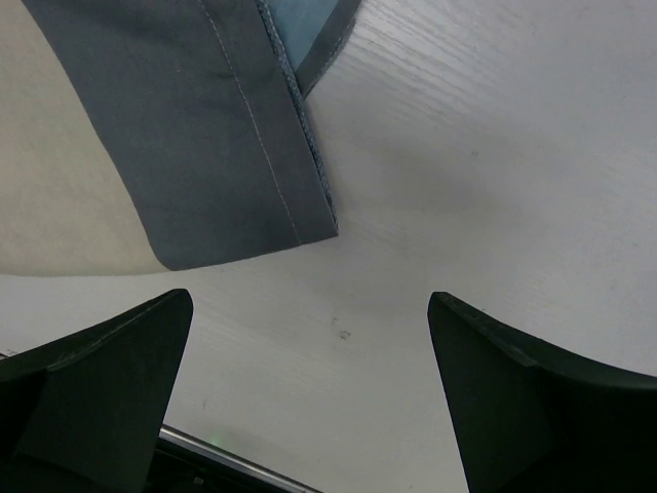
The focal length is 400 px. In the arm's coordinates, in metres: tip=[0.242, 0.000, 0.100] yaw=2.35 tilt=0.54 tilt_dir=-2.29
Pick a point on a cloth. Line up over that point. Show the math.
Cloth: at (158, 149)
Going straight down, the gripper lands at: (321, 237)
Offset right in the picture ~ -0.089 m
Offset up in the picture ~ 0.045 m
Picture right, in the arm's axes = (cos(yaw), sin(yaw)) = (cos(2.35), sin(2.35)) = (-0.703, 0.711)
Picture up, in the arm's axes = (-sin(yaw), cos(yaw)) = (-0.711, -0.703)
Move = offset right * picture right + offset up * picture up = -0.089 * (-0.703, 0.711) + 0.045 * (-0.711, -0.703) = (0.031, -0.095) m
New position = tip + move = (0.242, 0.000) + (0.031, -0.095) = (0.273, -0.095) m
Distance to move = sqrt(0.031**2 + (-0.095)**2) = 0.100 m
Lined up to begin with (within 0.02 m)? 0.100 >= 0.02, so no
